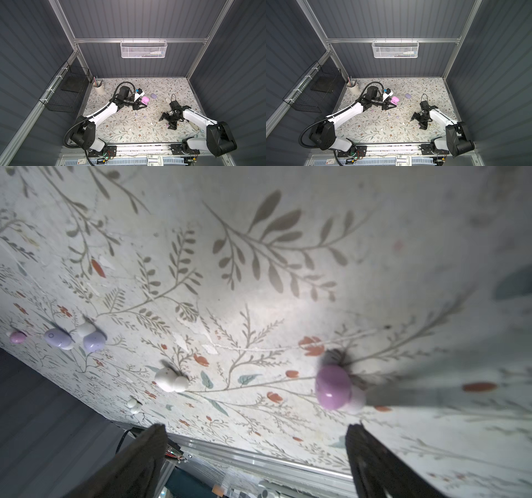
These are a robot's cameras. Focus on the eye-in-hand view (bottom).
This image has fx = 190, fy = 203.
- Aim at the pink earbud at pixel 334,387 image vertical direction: Up
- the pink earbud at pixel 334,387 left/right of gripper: Right
